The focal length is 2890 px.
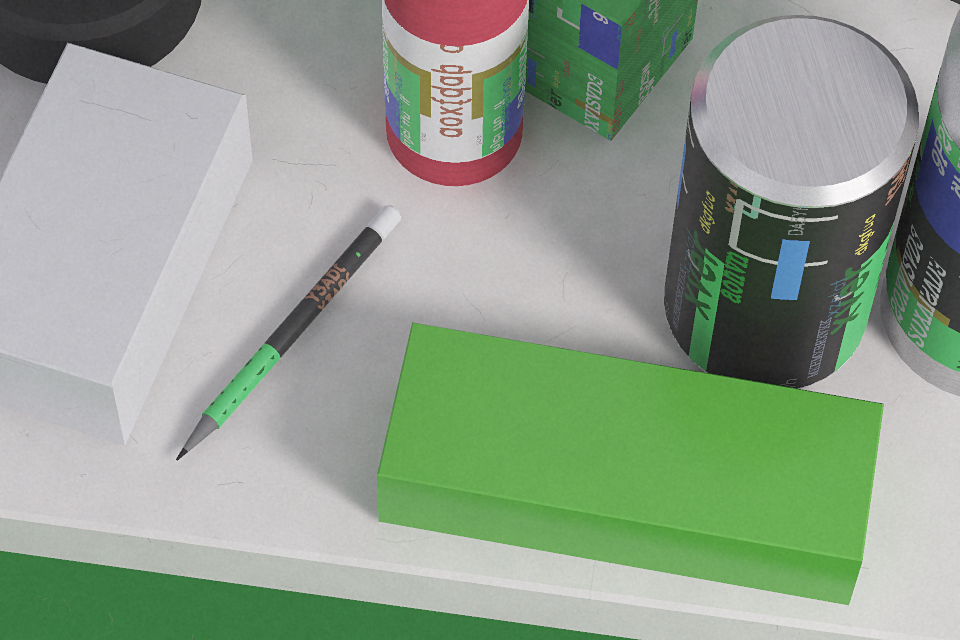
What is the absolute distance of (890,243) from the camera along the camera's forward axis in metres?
0.952

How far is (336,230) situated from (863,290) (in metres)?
0.179

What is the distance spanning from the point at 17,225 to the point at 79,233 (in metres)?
0.020

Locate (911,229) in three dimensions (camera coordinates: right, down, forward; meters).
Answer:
(0.132, -0.028, 0.882)

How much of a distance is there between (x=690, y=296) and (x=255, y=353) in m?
0.140

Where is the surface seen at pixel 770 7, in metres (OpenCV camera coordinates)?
(0.100, -0.108, 0.997)

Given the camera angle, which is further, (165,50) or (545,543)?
(165,50)

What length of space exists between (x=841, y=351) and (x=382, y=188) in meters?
0.163

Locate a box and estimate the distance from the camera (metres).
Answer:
(109,233), 0.903 metres

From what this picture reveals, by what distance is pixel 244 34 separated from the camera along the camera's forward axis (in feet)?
3.246

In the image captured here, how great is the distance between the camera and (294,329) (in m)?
0.926

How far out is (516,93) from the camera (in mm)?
932

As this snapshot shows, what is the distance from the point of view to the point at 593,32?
3.031ft

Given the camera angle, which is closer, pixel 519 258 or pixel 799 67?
pixel 799 67

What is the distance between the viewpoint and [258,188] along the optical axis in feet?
3.147

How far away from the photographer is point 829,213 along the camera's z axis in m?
0.825

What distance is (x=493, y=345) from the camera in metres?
0.893

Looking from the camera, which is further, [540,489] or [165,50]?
[165,50]

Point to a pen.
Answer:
(293,326)
